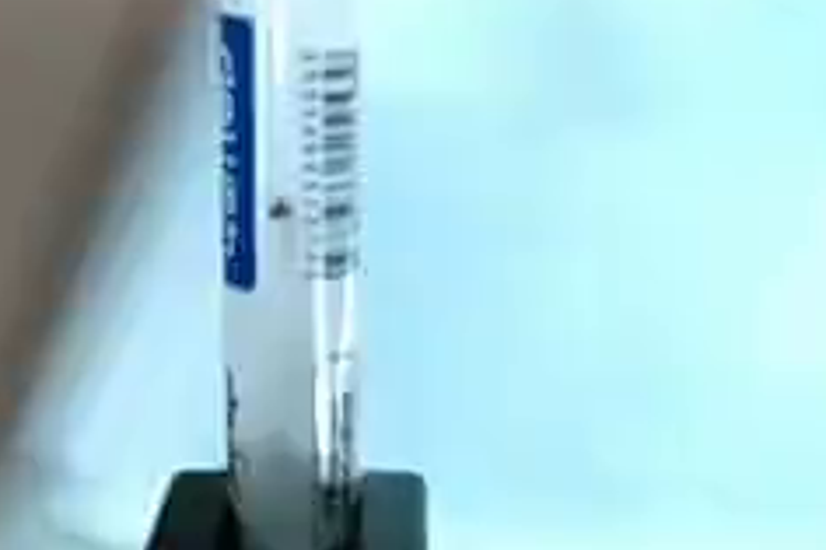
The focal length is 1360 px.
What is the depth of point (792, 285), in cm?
38.0
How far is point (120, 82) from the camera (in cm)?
30.2
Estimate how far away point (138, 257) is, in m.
0.33
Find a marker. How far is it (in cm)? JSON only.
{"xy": [285, 22], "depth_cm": 13.4}
